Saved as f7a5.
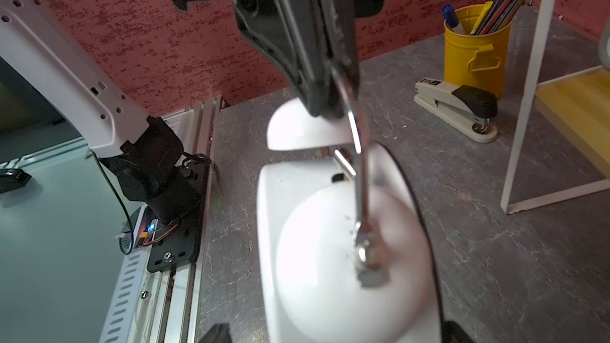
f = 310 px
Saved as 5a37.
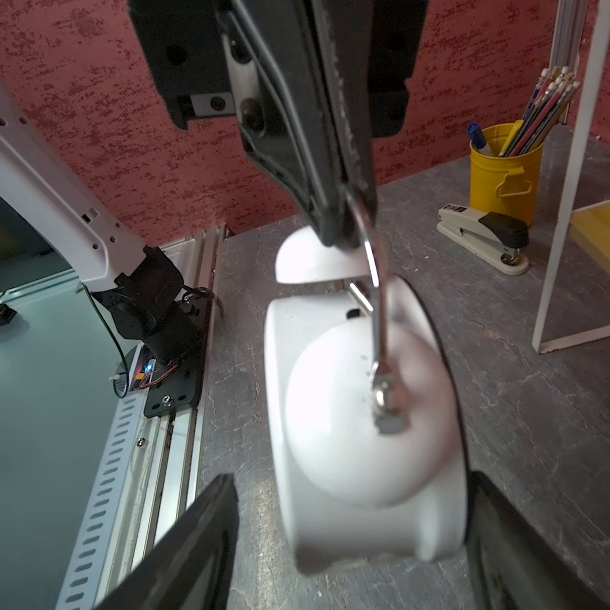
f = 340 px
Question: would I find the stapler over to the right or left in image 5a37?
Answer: right

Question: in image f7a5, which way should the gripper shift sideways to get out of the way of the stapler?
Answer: left

